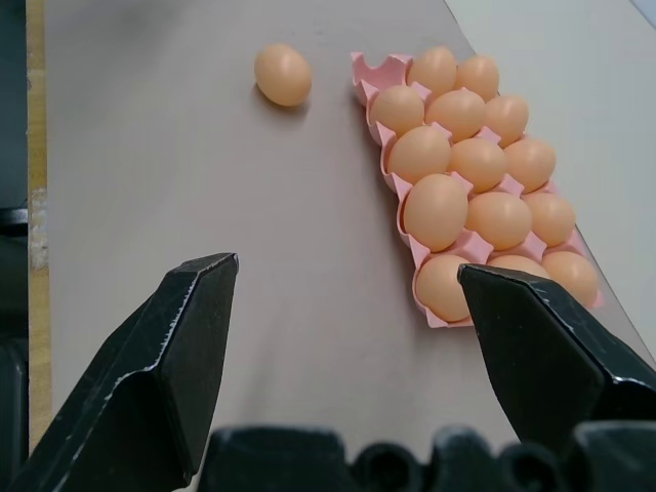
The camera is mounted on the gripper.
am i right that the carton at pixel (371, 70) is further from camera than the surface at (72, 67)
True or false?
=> True.
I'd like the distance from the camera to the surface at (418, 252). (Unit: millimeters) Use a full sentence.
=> In camera coordinates, the surface at (418, 252) has a depth of 243 millimeters.
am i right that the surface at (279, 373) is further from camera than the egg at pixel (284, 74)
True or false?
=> False.
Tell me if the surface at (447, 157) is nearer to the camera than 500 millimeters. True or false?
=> True.
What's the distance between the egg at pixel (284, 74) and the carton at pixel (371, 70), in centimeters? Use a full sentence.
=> As the crow flies, the egg at pixel (284, 74) to the carton at pixel (371, 70) is 8.9 centimeters.
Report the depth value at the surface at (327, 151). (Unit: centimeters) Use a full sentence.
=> The camera is separated from the surface at (327, 151) by 30.1 centimeters.
